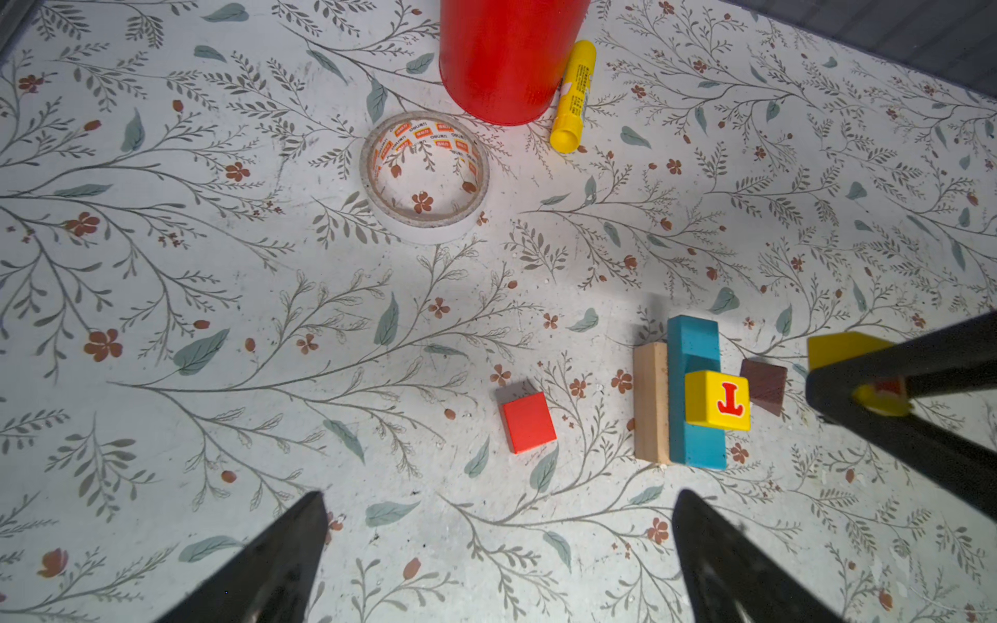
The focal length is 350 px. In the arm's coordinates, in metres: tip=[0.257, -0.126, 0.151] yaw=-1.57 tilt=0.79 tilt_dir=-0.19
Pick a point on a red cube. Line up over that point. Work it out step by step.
Red cube: pixel (527, 414)
Where the gripper would land: (453, 466)
Offset right in the image ~ 0.046 m
Offset up in the image ~ 0.030 m
Image right, in the arm's axes = (cos(yaw), sin(yaw)) = (cos(-1.57), sin(-1.57)) = (0.001, -1.000)
Image up, in the arm's axes = (-sin(yaw), cos(yaw)) = (1.000, 0.001)
Move = offset right * image right + offset up * image up = 0.046 * (0.001, -1.000) + 0.030 * (1.000, 0.001) = (0.030, -0.046) m
Target = tip + move = (0.257, -0.126) + (0.030, -0.046) = (0.287, -0.172) m
Distance to move = sqrt(0.030**2 + (-0.046)**2) = 0.055 m
Lined up before the move (within 0.02 m)? 0.055 >= 0.02, so no
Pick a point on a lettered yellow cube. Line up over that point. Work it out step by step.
Lettered yellow cube: pixel (718, 407)
Where the gripper would land: (453, 466)
Offset right in the image ~ 0.146 m
Offset up in the image ~ 0.031 m
Image right, in the arm's axes = (cos(yaw), sin(yaw)) = (cos(-1.57), sin(-1.57)) = (0.001, -1.000)
Image up, in the arm's axes = (-sin(yaw), cos(yaw)) = (1.000, 0.001)
Move = offset right * image right + offset up * image up = 0.146 * (0.001, -1.000) + 0.031 * (1.000, 0.001) = (0.031, -0.146) m
Target = tip + move = (0.257, -0.126) + (0.031, -0.146) = (0.288, -0.272) m
Distance to move = sqrt(0.031**2 + (-0.146)**2) = 0.149 m
Lined up before the move (within 0.02 m)? 0.149 >= 0.02, so no
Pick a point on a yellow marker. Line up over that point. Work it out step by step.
Yellow marker: pixel (566, 135)
Where the gripper would land: (453, 466)
Offset right in the image ~ 0.084 m
Offset up in the image ~ 0.239 m
Image right, in the arm's axes = (cos(yaw), sin(yaw)) = (cos(-1.57), sin(-1.57)) = (0.001, -1.000)
Image up, in the arm's axes = (-sin(yaw), cos(yaw)) = (1.000, 0.001)
Move = offset right * image right + offset up * image up = 0.084 * (0.001, -1.000) + 0.239 * (1.000, 0.001) = (0.239, -0.084) m
Target = tip + move = (0.257, -0.126) + (0.239, -0.084) = (0.496, -0.210) m
Distance to move = sqrt(0.239**2 + (-0.084)**2) = 0.253 m
Lined up before the move (within 0.02 m)? 0.253 >= 0.02, so no
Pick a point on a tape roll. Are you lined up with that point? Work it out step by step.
Tape roll: pixel (423, 161)
Where the gripper would land: (453, 466)
Offset right in the image ~ -0.031 m
Offset up in the image ~ 0.211 m
Image right, in the arm's axes = (cos(yaw), sin(yaw)) = (cos(-1.57), sin(-1.57)) = (0.001, -1.000)
Image up, in the arm's axes = (-sin(yaw), cos(yaw)) = (1.000, 0.001)
Move = offset right * image right + offset up * image up = -0.031 * (0.001, -1.000) + 0.211 * (1.000, 0.001) = (0.211, 0.031) m
Target = tip + move = (0.257, -0.126) + (0.211, 0.031) = (0.468, -0.095) m
Distance to move = sqrt(0.211**2 + 0.031**2) = 0.213 m
Lined up (within 0.02 m)? 0.213 >= 0.02, so no
